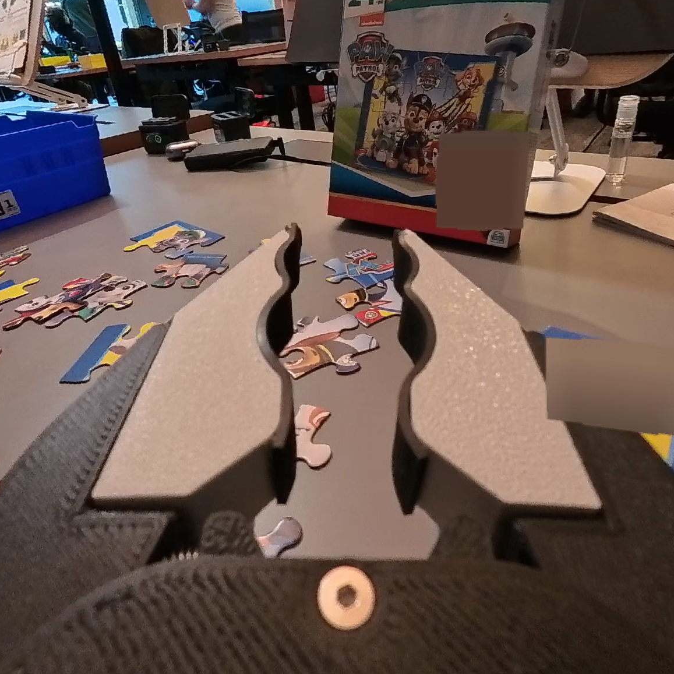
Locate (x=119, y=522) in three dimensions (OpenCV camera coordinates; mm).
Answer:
(-28, 23, 66)

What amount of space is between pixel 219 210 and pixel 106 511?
1.671 feet

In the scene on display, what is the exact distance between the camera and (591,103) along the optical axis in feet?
11.121

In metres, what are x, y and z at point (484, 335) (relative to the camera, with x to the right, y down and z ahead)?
(0.029, -0.001, 0.092)

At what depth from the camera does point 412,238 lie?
12.3 cm

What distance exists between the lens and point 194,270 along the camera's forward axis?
41.3 cm

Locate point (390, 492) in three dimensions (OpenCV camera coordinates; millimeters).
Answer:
(24, 65, 217)

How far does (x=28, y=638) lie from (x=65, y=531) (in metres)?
0.011

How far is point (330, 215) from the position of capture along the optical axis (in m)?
0.454

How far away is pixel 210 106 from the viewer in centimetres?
273.3

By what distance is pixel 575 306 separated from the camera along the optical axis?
31.1 cm

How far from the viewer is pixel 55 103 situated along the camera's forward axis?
1.240m

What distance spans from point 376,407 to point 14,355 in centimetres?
25.7

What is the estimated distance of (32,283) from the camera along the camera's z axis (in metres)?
0.425

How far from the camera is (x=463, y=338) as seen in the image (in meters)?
0.091
